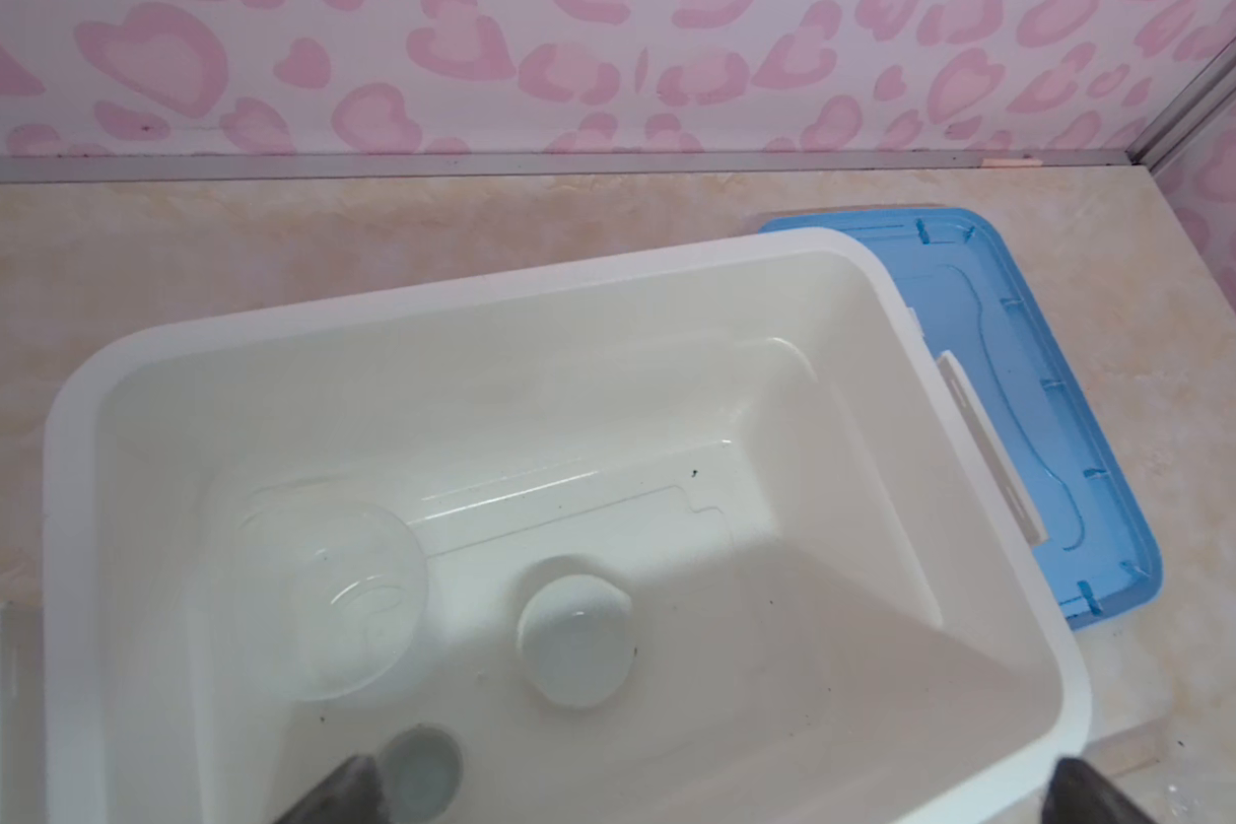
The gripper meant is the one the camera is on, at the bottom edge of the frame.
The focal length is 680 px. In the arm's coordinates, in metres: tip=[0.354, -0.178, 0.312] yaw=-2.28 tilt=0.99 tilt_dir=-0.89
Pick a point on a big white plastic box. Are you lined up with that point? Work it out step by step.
Big white plastic box: pixel (689, 418)
Going straight down, the gripper lands at: (552, 809)
Gap right in the image ~ 0.062 m
Gap up in the image ~ 0.200 m
Image right, in the arm's axes = (cos(yaw), sin(yaw)) = (cos(-2.28), sin(-2.28)) = (-0.651, -0.759)
Image up, in the arm's axes = (-sin(yaw), cos(yaw)) = (0.759, -0.651)
Move = gap right * image right + gap up * image up = 0.062 * (-0.651, -0.759) + 0.200 * (0.759, -0.651) = (0.111, -0.177) m
New position = tip + move = (0.354, -0.178) + (0.111, -0.177) = (0.465, -0.355) m
Distance to move = sqrt(0.111**2 + (-0.177)**2) = 0.209 m
Lined up (within 0.02 m)? 0.209 >= 0.02, so no
